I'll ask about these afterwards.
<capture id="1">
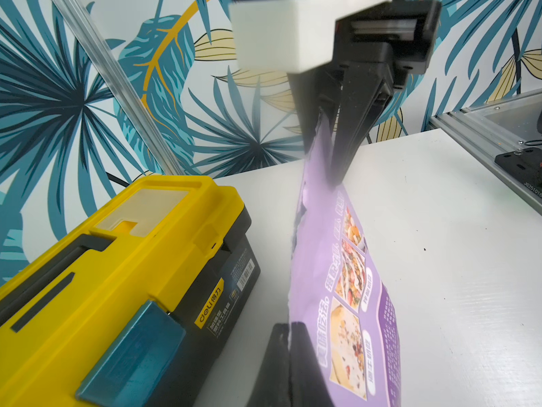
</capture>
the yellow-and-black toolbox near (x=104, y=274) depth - 21 centimetres
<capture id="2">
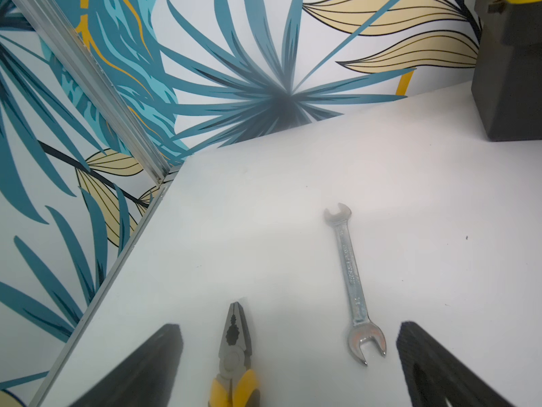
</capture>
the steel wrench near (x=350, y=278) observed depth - 20 centimetres
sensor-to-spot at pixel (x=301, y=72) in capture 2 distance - 40 centimetres
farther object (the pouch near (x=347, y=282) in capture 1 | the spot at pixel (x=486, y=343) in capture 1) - the spot at pixel (x=486, y=343) in capture 1
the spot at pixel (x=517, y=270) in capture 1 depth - 26 centimetres
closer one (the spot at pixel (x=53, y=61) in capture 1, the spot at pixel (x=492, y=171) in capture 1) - the spot at pixel (x=492, y=171) in capture 1
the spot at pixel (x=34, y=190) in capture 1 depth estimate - 39 centimetres
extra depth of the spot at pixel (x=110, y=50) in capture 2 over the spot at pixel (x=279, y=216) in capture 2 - 11 centimetres
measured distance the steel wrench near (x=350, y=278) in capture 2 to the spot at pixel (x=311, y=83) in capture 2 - 34 centimetres
